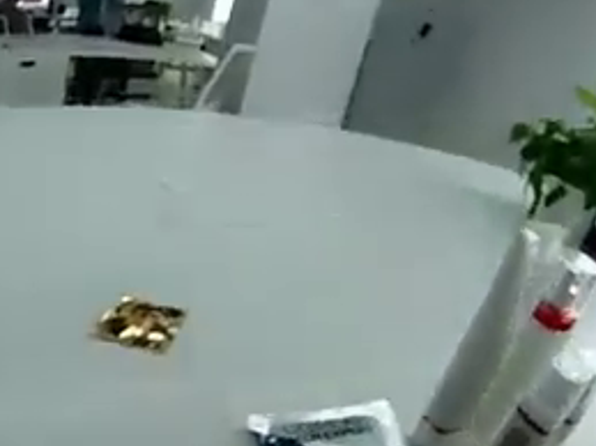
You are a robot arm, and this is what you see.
camera range to the surface at (314, 143) = 44.2 in
depth to the surface at (592, 191) = 35.5 in
the surface at (592, 191) → the surface at (314, 143) length = 24.6 in
the surface at (380, 233) camera range = 27.3 in
the surface at (28, 180) depth value = 24.0 in
depth of the surface at (449, 60) = 124.2 in
the surface at (81, 357) observed depth = 13.0 in
lens-to-surface at (258, 125) distance = 46.0 in
